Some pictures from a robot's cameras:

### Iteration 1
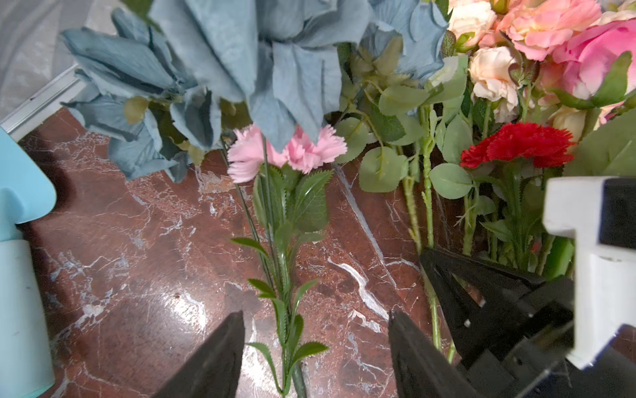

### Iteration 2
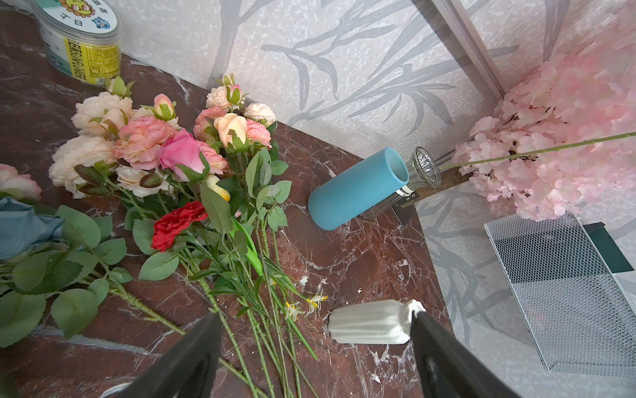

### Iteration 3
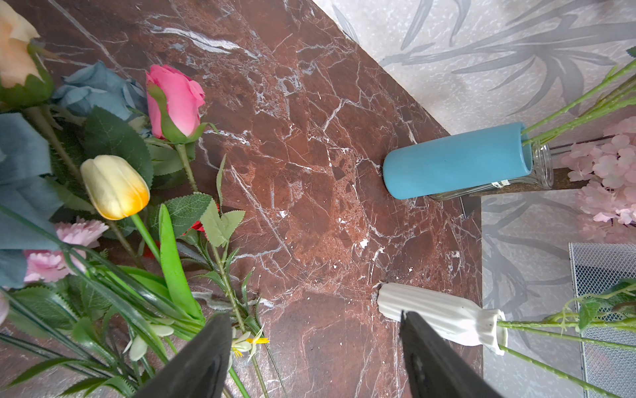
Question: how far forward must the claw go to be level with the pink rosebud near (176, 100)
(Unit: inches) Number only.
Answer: 5.4

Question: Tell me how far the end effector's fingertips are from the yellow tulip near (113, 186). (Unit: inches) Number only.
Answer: 6.5

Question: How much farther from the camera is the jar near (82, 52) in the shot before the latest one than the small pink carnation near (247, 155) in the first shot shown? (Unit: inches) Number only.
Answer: 6.8

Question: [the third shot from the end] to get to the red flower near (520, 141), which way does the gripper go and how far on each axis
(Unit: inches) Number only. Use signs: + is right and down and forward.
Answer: [6.4, -1.8, 4.5]

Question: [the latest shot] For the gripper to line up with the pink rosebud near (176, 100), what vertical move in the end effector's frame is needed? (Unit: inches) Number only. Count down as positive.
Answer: -2.8

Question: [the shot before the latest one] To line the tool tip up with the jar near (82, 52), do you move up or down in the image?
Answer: up

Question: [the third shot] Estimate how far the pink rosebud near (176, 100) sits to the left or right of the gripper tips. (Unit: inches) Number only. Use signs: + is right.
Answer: -4.6

